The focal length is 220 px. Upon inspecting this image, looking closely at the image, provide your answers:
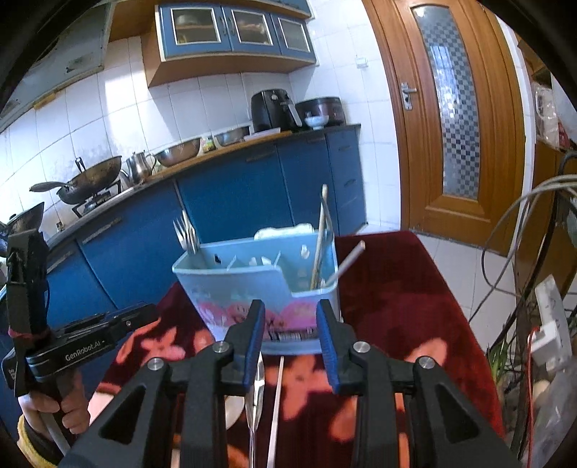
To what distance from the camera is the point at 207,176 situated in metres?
0.716

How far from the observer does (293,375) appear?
23.8 centimetres

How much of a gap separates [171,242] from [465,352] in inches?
31.66

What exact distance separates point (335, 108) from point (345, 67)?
0.372m

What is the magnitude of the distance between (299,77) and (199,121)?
3.001 feet

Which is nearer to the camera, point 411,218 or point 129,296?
point 129,296

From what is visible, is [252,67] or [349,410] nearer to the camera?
[349,410]

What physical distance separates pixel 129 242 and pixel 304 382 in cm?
64.5

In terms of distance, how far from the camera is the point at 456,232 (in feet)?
3.922

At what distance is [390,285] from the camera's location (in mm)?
337

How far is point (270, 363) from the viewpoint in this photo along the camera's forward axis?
0.259 m

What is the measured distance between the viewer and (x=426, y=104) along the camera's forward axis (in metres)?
0.922

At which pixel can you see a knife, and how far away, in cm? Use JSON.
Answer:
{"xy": [258, 392], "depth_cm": 21.7}

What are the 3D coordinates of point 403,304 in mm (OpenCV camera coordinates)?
(173, 83, 296)

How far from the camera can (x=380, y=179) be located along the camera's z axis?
1449 mm

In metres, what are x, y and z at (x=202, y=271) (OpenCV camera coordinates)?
(-0.094, 0.024, 0.226)

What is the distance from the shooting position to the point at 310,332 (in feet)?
0.814

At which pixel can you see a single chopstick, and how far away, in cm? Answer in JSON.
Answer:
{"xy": [278, 396], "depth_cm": 21.1}

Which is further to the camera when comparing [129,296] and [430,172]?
[430,172]
